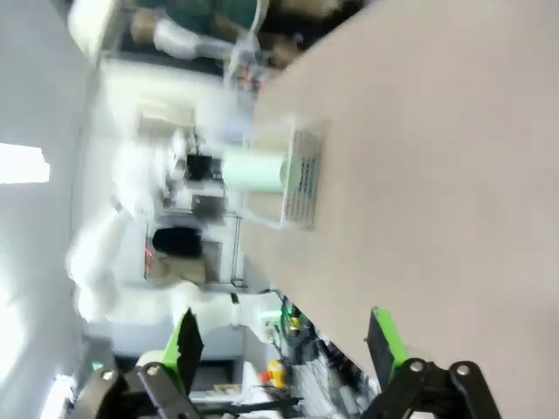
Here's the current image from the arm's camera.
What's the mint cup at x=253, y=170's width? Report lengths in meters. My estimate is 0.078 meters.
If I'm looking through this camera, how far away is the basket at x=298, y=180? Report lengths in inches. 23.2 inches or so.
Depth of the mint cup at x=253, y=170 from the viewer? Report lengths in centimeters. About 61.4 centimeters.
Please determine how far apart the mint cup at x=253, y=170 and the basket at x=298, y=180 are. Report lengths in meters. Straight line: 0.091 meters.
